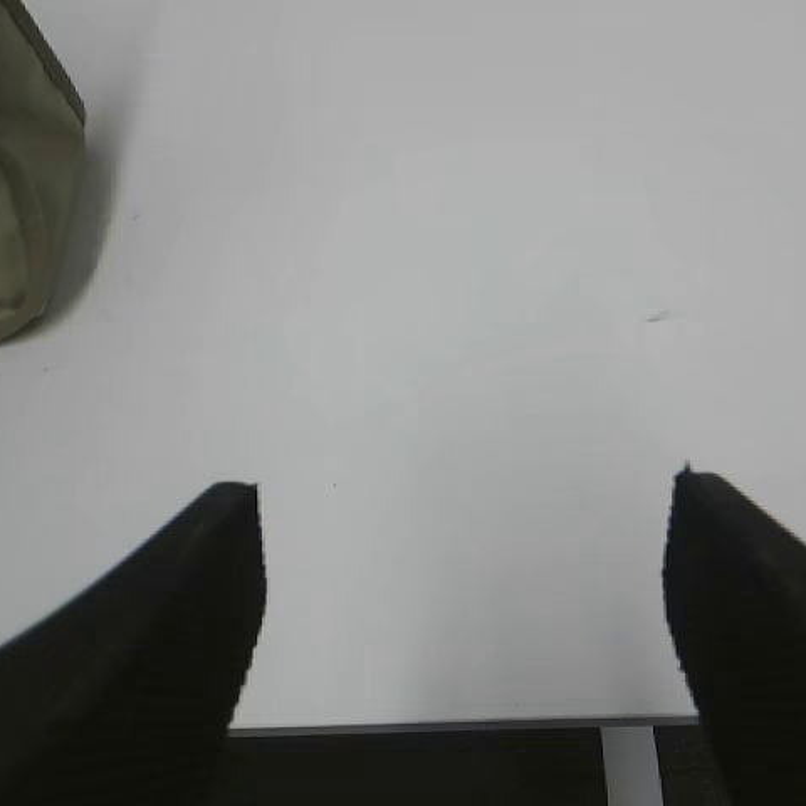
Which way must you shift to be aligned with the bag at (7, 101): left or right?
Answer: left
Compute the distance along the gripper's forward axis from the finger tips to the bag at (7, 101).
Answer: 32.6 cm
